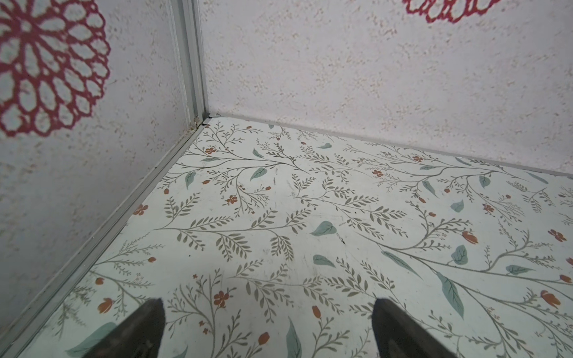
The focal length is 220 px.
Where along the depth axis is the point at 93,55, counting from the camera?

23.9 centimeters

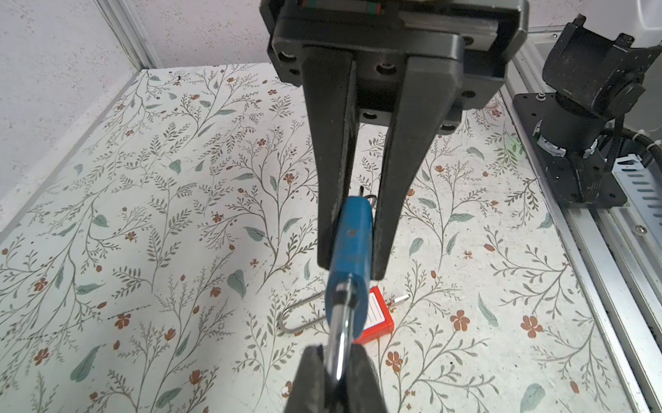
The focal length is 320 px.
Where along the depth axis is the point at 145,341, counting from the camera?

33.8 centimeters

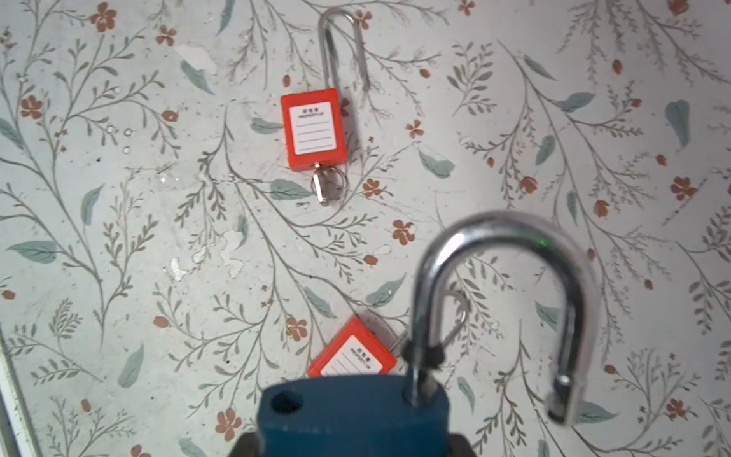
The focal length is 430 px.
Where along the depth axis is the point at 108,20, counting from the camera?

29.5 centimeters

